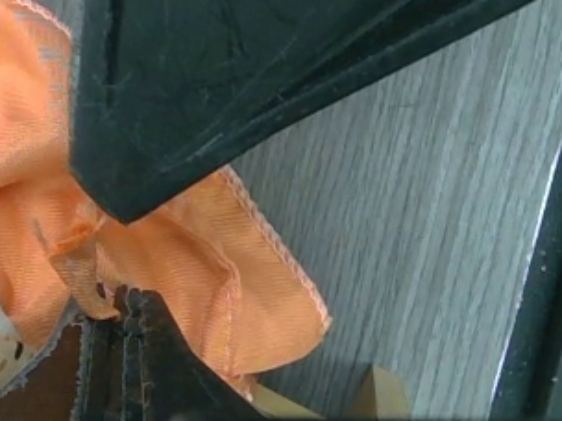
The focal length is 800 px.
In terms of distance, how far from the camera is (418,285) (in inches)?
9.84

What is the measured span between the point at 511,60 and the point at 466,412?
10.4 cm

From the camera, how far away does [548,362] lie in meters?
0.248

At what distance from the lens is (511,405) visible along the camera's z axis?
249mm

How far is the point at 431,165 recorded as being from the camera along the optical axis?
0.250 metres

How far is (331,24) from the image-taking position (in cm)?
10.2

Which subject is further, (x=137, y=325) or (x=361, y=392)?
(x=361, y=392)

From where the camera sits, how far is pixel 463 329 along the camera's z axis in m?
0.249

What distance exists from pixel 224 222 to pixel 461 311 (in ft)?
0.358

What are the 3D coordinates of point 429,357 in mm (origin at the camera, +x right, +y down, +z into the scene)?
(43, 44, 250)

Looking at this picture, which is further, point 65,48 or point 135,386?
point 65,48

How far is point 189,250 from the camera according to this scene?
0.537 ft

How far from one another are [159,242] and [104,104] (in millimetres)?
62

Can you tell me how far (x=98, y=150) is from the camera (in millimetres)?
107

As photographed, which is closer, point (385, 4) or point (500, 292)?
point (385, 4)

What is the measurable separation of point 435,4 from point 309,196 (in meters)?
0.155

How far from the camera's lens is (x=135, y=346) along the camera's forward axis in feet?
0.358

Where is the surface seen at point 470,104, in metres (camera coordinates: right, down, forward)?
(0.054, -0.031, 0.249)

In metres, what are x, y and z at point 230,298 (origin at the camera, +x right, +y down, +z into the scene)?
(-0.011, 0.018, 0.164)

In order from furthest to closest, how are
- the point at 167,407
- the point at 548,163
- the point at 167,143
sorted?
1. the point at 548,163
2. the point at 167,143
3. the point at 167,407

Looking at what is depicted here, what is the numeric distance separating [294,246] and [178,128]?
148mm

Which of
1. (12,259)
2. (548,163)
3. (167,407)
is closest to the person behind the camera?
(167,407)

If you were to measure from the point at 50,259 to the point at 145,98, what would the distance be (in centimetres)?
5.7
